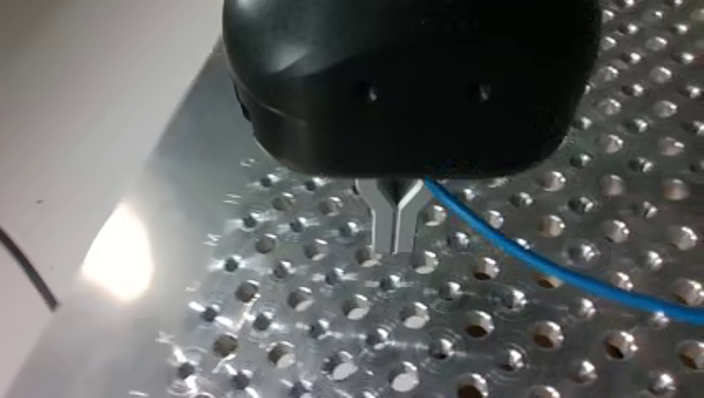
sensor-to-spot at column 527, row 315 distance: 15.8 cm
est. distance the spot at column 205, row 106 to the spot at column 527, row 315: 17.5 cm
distance from camera to the spot at column 583, row 377: 14.5 cm
depth at the spot at column 568, row 312: 15.7 cm
closest between the spot at column 4, row 199 and the spot at column 593, row 158: the spot at column 593, row 158
